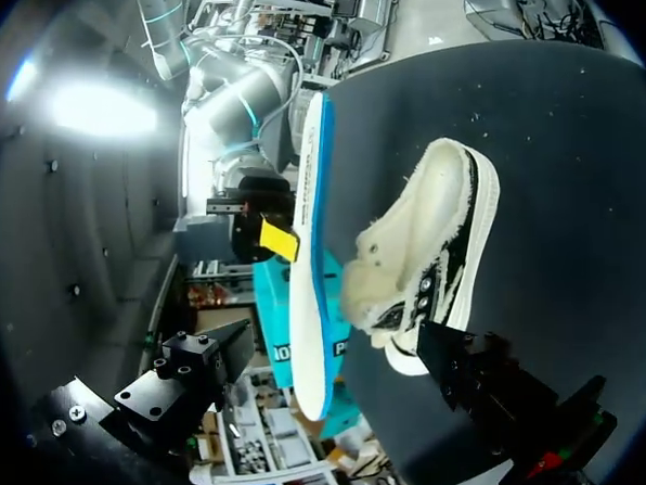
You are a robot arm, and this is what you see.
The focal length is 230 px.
Give me the direct distance from point (326, 129) to the insole seen at (309, 250). Tell me briefly.
Answer: The actual distance between point (326, 129) and the insole seen at (309, 250) is close to 7.2 centimetres.
Determine whether the insole seen at (309, 250) is located at a distance greater than 30 centimetres from the camera. (Y/N)
Answer: N
If I'm looking through this camera, how far away is point (482, 264)? Tell me briefly.
Answer: Point (482, 264) sits 18.5 centimetres from the camera.
How far away from the viewer does point (326, 129) sit? Tell me briefly.
Answer: Point (326, 129) sits 12.4 centimetres from the camera.
Which is the far one, point (399, 388) or point (361, 105)? Tell me briefly.
Answer: When point (399, 388) and point (361, 105) are compared by camera distance, the farther is point (361, 105).
What's the range from the camera to point (393, 411)? Tell me briefly.
Answer: The camera is separated from point (393, 411) by 30.7 centimetres.
Give an estimate of the distance between point (482, 264) and point (196, 352). Tell me briefly.
Answer: Going straight from point (482, 264) to point (196, 352) covers 23.5 centimetres.
